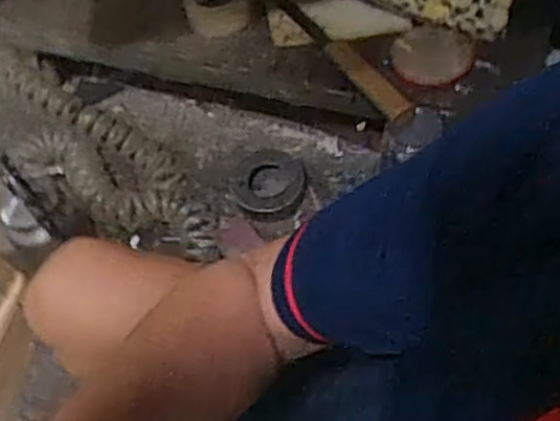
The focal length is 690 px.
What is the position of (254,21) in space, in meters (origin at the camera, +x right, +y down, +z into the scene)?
(-0.036, -0.267, 0.974)

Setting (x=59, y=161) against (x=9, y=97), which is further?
(x=9, y=97)

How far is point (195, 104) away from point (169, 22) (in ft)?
0.71

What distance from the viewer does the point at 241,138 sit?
113.3 centimetres

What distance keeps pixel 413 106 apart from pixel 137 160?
0.47 meters

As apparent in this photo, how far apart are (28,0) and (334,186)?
510 millimetres

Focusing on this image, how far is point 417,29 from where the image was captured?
3.050ft

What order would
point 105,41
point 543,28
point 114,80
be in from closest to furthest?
point 543,28 → point 105,41 → point 114,80

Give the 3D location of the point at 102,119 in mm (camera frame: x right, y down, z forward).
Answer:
(-297, -151, 1153)

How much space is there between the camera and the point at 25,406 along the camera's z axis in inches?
36.34

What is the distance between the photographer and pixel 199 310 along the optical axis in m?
0.37

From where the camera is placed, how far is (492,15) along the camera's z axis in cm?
92.7

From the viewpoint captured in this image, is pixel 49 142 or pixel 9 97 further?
pixel 9 97

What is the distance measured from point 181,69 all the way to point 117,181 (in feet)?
0.69

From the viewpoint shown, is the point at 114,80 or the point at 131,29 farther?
the point at 114,80

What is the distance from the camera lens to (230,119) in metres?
1.16

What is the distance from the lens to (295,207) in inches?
40.85

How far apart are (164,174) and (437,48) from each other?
453mm

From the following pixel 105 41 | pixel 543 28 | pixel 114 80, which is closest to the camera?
pixel 543 28

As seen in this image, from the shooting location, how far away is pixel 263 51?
3.160 ft

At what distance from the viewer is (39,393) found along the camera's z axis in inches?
36.59

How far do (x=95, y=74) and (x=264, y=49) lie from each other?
0.38 meters

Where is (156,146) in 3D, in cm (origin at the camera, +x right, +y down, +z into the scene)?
(-20.0, -10.4, 112.4)
